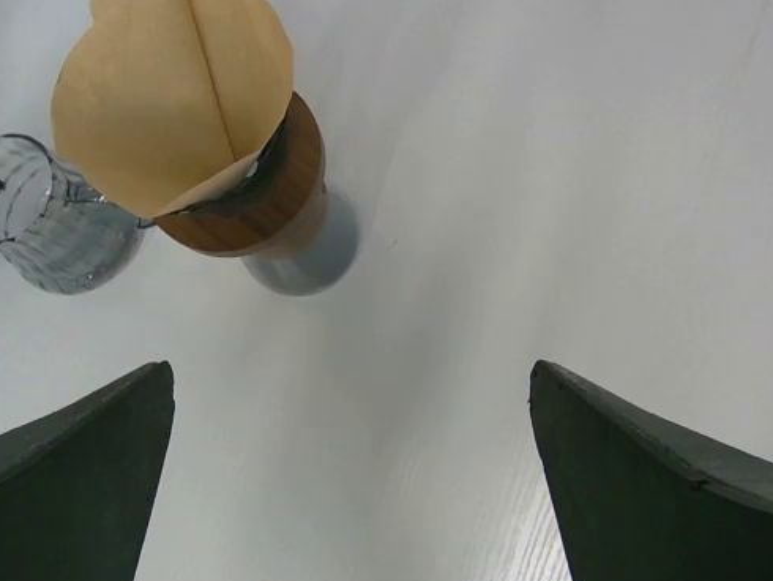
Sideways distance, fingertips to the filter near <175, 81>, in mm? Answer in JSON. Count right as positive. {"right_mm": -81}
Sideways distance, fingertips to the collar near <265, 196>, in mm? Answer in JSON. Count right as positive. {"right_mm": -43}
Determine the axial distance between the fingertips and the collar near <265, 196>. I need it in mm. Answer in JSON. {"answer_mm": 154}
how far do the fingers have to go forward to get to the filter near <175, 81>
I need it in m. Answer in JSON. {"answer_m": 0.178}
